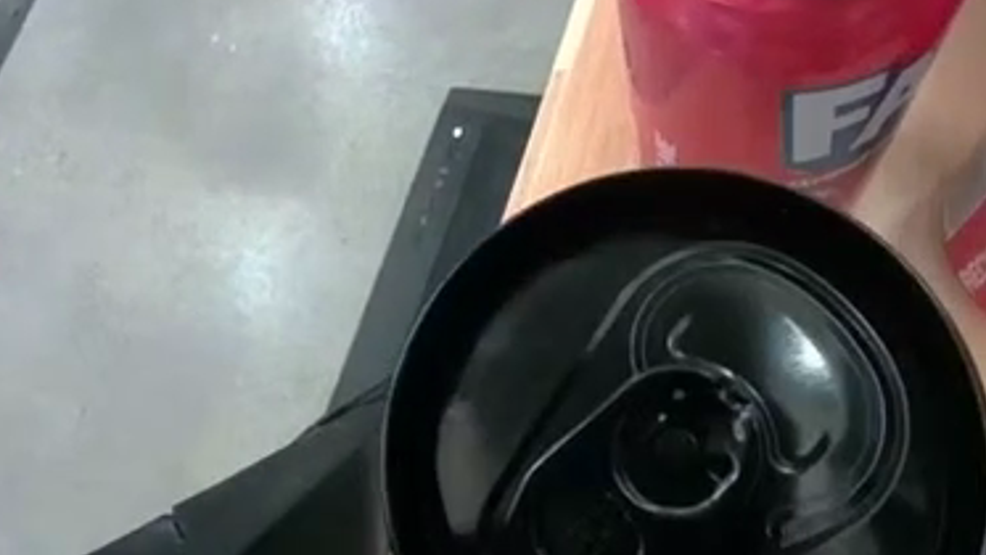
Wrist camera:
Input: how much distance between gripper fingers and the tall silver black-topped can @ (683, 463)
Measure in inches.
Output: Approx. 0.7 in.
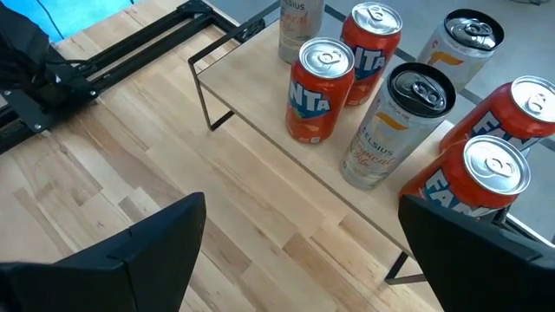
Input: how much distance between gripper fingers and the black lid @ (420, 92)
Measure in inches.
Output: Approx. 6.3 in.
